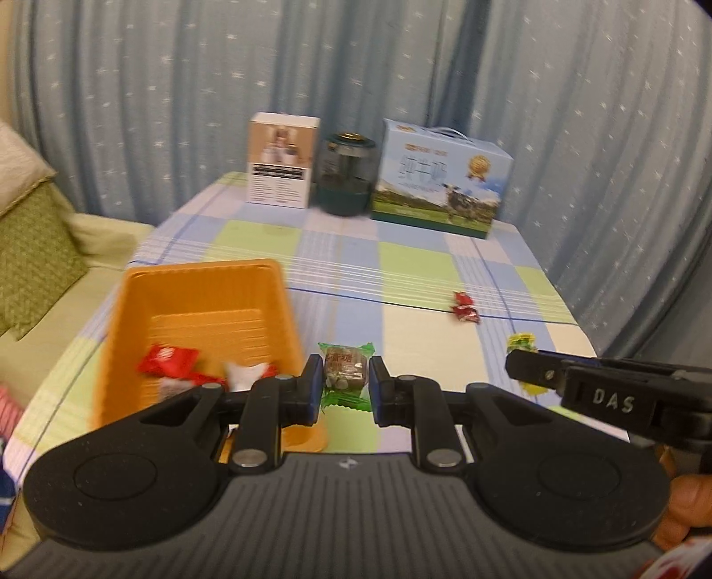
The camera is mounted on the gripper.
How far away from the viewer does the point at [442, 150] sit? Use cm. 61.4
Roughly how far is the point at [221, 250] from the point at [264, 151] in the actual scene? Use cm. 23.3
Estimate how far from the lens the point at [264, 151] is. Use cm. 62.9
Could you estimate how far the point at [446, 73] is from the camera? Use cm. 64.7
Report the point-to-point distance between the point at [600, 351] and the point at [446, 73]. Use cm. 122.3
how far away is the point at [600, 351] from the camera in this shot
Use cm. 107.9
